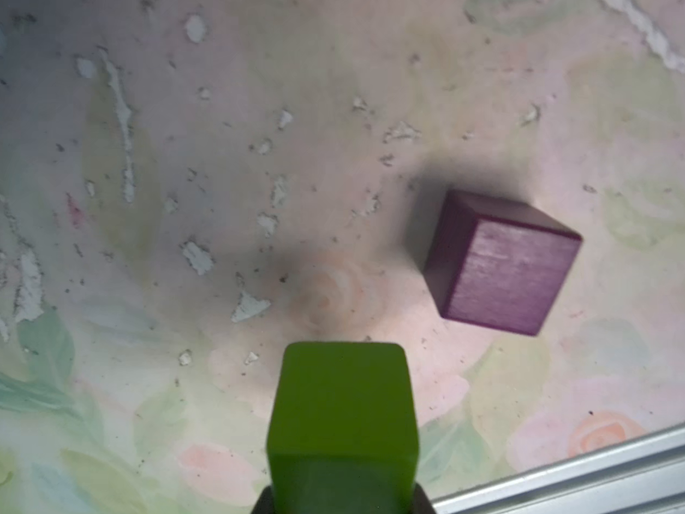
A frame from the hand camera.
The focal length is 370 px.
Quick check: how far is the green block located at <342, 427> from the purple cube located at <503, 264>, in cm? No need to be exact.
roughly 6cm
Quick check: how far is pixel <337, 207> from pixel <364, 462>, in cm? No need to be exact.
roughly 7cm
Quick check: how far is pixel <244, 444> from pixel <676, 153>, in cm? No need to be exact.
roughly 18cm
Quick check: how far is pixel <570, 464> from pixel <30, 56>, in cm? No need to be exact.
roughly 24cm
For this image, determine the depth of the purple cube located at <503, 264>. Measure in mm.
roughly 93mm
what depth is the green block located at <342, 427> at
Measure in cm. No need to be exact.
roughly 7cm
